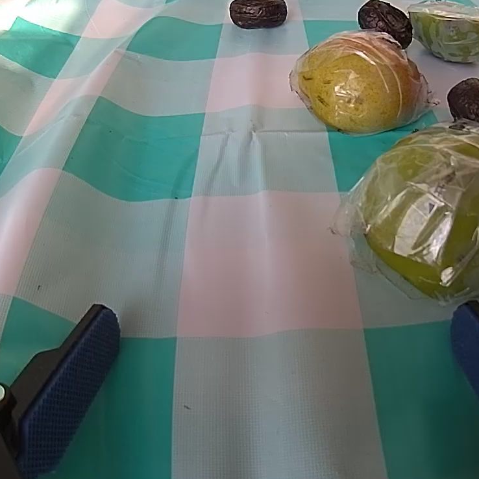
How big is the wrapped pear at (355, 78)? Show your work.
True size ≈ 5.1 cm
Edges: (325, 40), (395, 128)
Size in pixels = sqrt((395 - 325)^2 + (128 - 40)^2) = 112 px
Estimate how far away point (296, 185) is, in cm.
15.5
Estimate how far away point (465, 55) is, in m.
0.210
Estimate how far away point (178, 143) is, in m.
0.173
